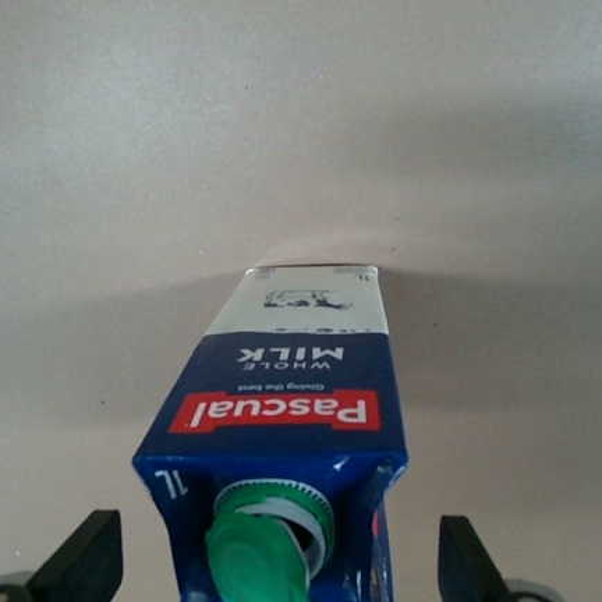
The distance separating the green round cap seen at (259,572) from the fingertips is 4.4 centimetres.
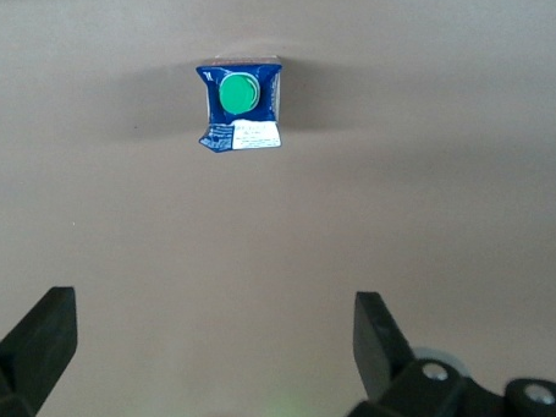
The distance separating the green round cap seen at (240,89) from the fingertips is 23.4 centimetres.
